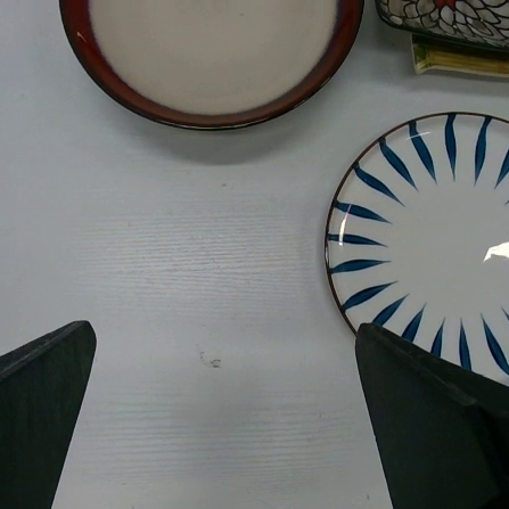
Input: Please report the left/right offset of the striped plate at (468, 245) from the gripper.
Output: Roughly 172mm to the right.
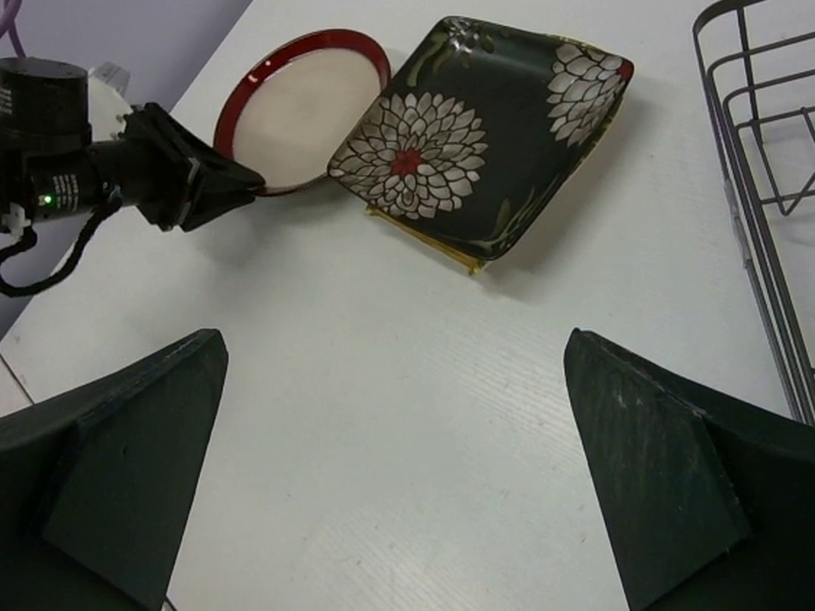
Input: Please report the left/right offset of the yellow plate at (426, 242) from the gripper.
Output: Roughly 25mm to the right.
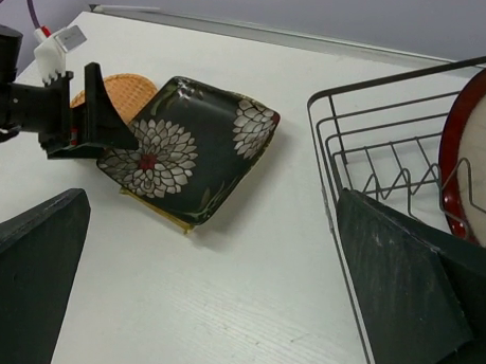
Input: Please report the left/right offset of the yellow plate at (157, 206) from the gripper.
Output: Roughly 66mm to the left.
